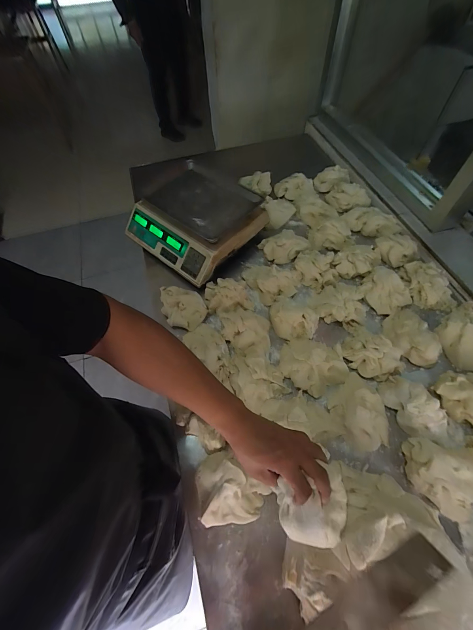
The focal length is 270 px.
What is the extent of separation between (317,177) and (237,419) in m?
0.929

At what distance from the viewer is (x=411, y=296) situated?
72.4 cm

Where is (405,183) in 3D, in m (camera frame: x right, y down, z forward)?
(0.529, -0.414, 0.854)

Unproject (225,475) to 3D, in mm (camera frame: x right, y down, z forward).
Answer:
(-20, 289, 490)

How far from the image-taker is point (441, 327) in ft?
2.167

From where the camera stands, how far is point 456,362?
0.631 metres

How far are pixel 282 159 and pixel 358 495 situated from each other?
1178mm

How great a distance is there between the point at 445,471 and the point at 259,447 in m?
0.378

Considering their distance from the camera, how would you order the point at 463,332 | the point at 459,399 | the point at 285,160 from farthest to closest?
the point at 285,160 → the point at 463,332 → the point at 459,399

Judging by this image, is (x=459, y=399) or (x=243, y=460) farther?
(x=459, y=399)

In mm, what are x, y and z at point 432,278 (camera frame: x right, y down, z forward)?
(495, -92, 686)

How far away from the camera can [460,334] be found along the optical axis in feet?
2.054

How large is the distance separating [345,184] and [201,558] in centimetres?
104.7

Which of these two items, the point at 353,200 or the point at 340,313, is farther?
the point at 353,200

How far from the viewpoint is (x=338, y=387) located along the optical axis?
0.630 m

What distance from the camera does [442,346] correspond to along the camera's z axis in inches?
25.36

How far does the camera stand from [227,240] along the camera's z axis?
740 mm

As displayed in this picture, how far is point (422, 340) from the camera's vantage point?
0.615 metres

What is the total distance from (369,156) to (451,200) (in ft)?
1.165

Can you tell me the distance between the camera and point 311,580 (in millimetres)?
358

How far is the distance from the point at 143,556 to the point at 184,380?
248 millimetres

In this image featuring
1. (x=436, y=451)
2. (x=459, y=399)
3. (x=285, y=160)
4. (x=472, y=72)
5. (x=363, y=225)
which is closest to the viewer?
(x=436, y=451)

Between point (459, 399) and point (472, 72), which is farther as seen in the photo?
point (472, 72)
